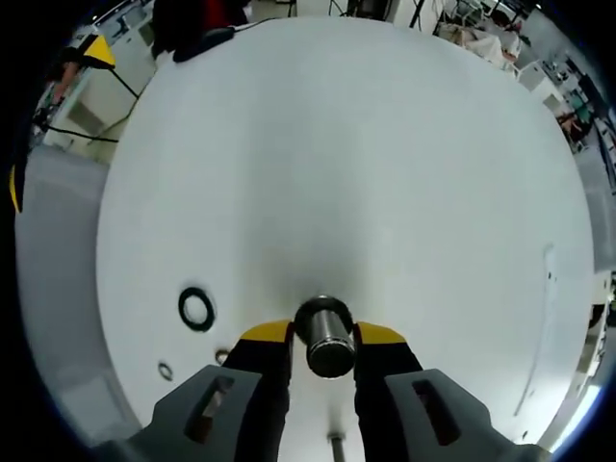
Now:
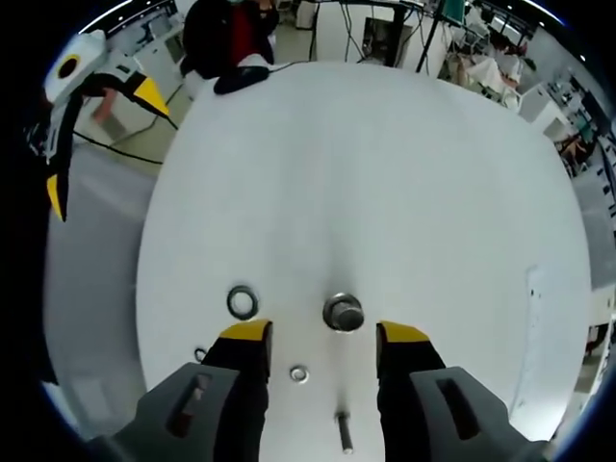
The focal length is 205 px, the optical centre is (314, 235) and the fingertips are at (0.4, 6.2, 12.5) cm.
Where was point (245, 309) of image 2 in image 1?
[199, 316]
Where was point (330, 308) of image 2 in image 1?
[308, 315]
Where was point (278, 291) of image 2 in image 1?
[241, 294]
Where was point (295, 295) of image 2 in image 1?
[261, 298]
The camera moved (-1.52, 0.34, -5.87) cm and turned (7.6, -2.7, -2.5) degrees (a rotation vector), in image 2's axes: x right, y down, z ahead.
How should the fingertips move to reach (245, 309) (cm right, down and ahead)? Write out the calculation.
Match in image 1: (199, 316)
Lens distortion: too large to triangulate
Depth by eye ≈ 18.5 cm
Right of the camera ≈ -6.8 cm
Down from the camera ≈ 7.3 cm
From the fingertips = (right, down, depth) − fingertips = (-6.8, 7.3, 18.5) − (0.4, 6.2, 12.5) = (-7.2, 1.1, 6.0) cm
Between the fingers? no
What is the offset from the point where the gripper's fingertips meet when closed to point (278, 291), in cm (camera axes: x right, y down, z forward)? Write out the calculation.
Match in image 1: (241, 294)
Lens distortion: too large to triangulate
Depth by eye ≈ 19.0 cm
Right of the camera ≈ -3.5 cm
Down from the camera ≈ 5.4 cm
From the fingertips = (right, down, depth) − fingertips = (-3.5, 5.4, 19.0) − (0.4, 6.2, 12.5) = (-3.9, -0.8, 6.5) cm
Between the fingers? no
